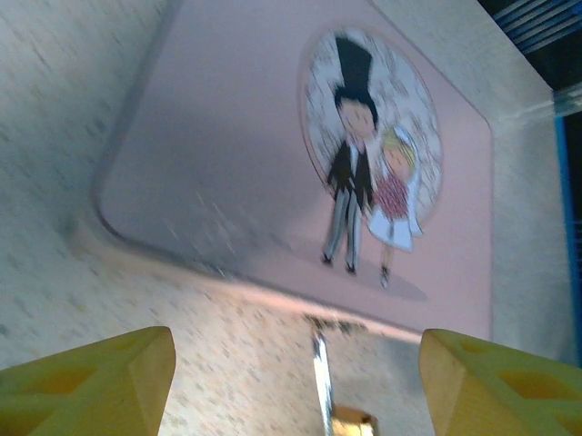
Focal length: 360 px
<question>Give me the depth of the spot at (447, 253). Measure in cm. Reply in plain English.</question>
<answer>Estimated at 21.3 cm.</answer>
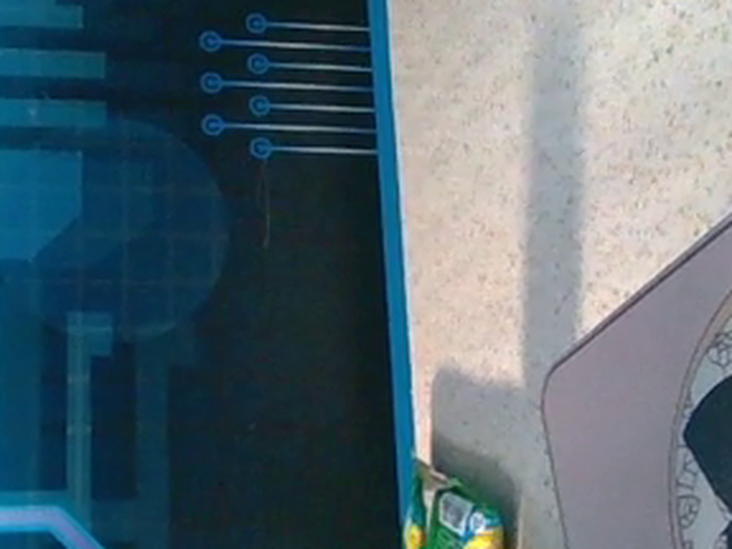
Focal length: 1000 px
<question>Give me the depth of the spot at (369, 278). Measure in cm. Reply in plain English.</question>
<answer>Estimated at 80.9 cm.</answer>
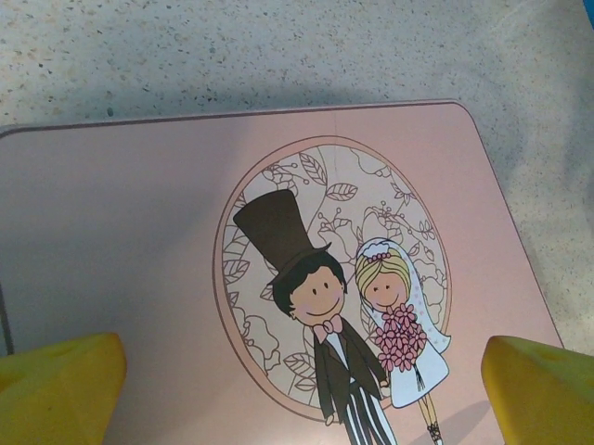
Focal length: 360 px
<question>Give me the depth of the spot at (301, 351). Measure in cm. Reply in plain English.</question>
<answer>Estimated at 13.3 cm.</answer>
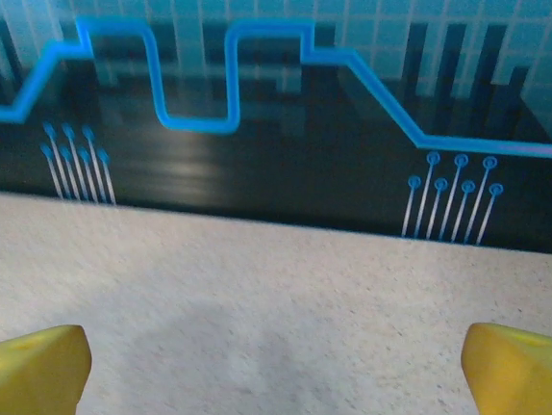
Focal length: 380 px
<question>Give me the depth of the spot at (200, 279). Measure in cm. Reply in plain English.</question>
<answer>Estimated at 49.8 cm.</answer>
